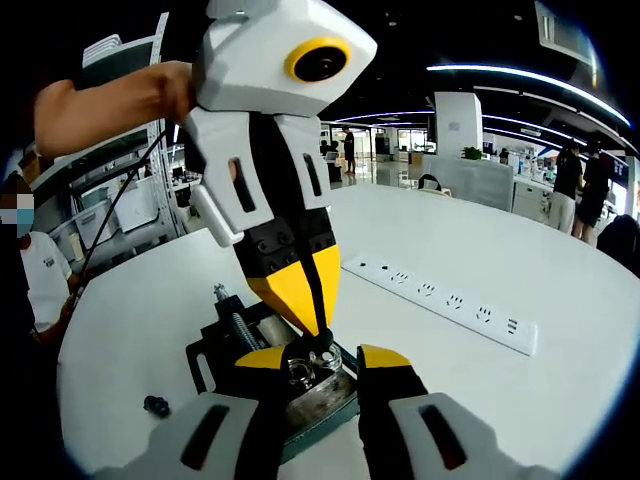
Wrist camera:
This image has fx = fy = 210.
> Tell me the distance from the viewpoint to the spot at pixel (241, 352). Round it.
It's 6 in away.
> Tell me the distance from the viewpoint to the spot at pixel (376, 154). Round it.
It's 200 in away.
> Tell me the distance from the viewpoint to the spot at pixel (313, 316). Round it.
It's 4 in away.
> Tell me the distance from the viewpoint to the spot at pixel (361, 98). Round it.
It's 175 in away.
> Tell me the distance from the viewpoint to the spot at pixel (396, 141). Round it.
It's 190 in away.
